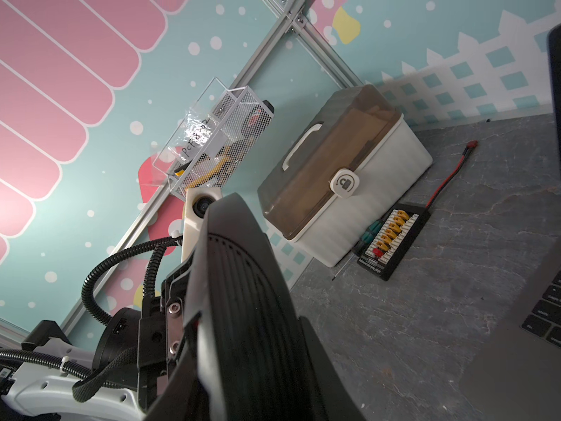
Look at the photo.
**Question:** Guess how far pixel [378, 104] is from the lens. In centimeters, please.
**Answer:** About 46.3 centimeters.

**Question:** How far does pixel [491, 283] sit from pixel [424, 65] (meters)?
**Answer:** Roughly 0.416 meters.

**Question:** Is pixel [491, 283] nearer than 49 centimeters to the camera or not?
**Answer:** Yep

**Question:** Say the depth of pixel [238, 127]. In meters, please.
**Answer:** It's about 0.471 meters away.

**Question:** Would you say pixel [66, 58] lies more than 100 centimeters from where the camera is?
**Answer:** Nope

